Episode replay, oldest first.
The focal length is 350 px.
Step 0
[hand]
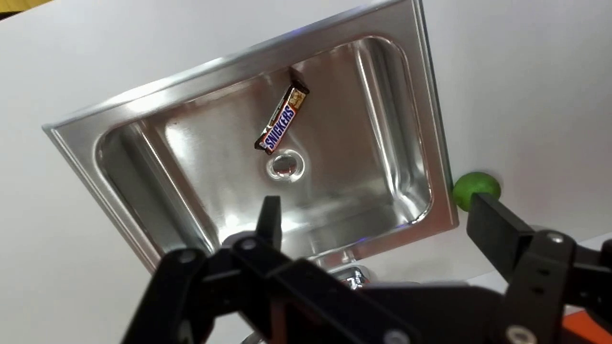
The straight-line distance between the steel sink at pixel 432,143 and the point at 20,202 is 57.2 centimetres.
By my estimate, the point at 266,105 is 55.8 centimetres from the camera.
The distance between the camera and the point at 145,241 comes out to 51.2 centimetres.
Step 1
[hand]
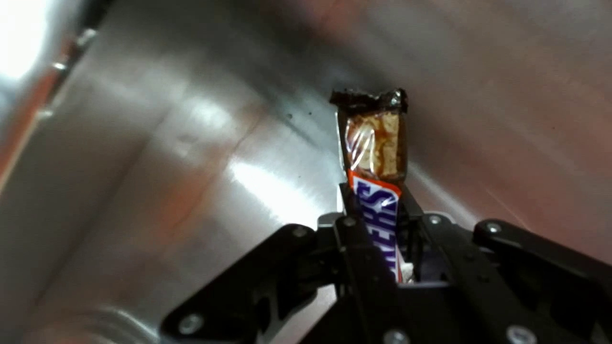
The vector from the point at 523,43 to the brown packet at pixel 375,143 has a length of 8.4 centimetres.
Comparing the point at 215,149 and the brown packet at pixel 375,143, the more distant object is the point at 215,149.
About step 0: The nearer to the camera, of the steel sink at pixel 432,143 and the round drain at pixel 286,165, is the steel sink.
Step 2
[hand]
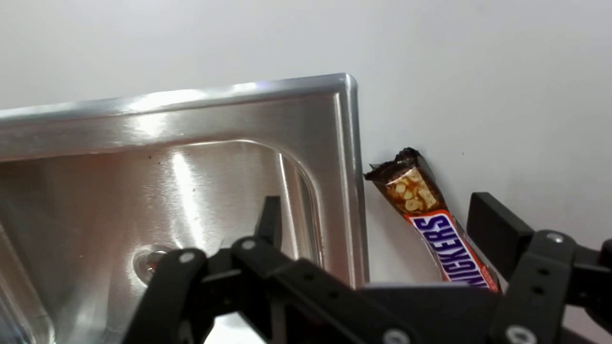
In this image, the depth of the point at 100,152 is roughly 23.6 centimetres.
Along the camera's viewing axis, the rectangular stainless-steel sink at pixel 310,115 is 21.5 centimetres out.
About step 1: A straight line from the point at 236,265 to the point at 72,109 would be 15.6 centimetres long.
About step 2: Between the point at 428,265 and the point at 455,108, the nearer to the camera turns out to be the point at 455,108.
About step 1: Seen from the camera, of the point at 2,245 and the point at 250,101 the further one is the point at 2,245.
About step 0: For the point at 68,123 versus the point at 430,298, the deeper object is the point at 68,123.
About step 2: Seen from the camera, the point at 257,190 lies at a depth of 36.3 centimetres.
